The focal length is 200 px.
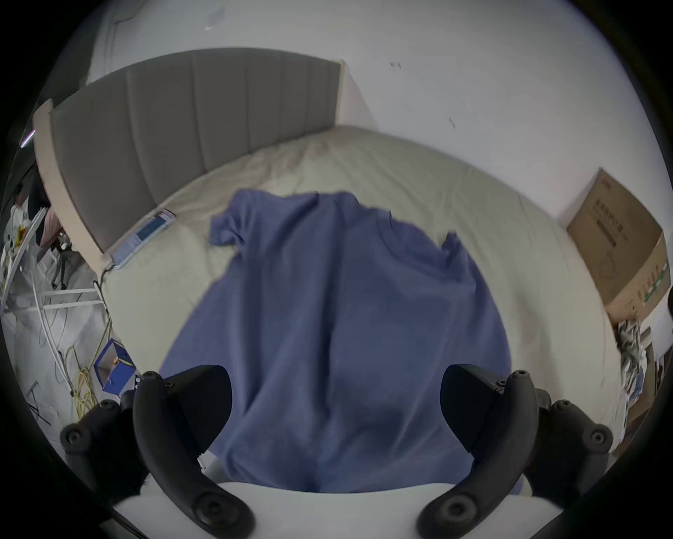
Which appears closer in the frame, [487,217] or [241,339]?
[241,339]

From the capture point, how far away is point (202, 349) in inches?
6.26

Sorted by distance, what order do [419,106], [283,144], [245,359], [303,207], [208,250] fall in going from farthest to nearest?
[419,106] → [283,144] → [303,207] → [208,250] → [245,359]

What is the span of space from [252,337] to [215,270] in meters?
0.110

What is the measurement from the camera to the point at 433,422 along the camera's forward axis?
0.138 metres

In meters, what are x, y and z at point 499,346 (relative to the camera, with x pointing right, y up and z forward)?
(0.215, -0.101, 0.192)

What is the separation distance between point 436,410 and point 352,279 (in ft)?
0.576

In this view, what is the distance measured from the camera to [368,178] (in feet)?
1.412

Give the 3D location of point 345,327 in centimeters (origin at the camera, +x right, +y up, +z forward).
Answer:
(0.9, -6.0, 20.1)

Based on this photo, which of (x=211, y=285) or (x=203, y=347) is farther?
(x=211, y=285)

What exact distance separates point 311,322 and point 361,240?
14.4cm

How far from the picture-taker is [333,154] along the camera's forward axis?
52.1cm

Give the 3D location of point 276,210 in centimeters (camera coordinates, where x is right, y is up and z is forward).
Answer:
(-9.2, 9.1, 28.6)

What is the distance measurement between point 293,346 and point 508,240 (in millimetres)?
507

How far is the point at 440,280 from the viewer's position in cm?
25.5

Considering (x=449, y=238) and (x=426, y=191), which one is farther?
(x=426, y=191)

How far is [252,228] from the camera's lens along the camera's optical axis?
259 millimetres

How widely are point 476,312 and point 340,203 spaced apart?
0.264 meters

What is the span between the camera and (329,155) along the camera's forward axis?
1.664 ft

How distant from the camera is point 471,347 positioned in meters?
0.192

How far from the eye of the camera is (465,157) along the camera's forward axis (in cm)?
77.1

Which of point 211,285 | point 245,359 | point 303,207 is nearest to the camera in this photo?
point 245,359

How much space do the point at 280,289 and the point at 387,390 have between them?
6.19 inches
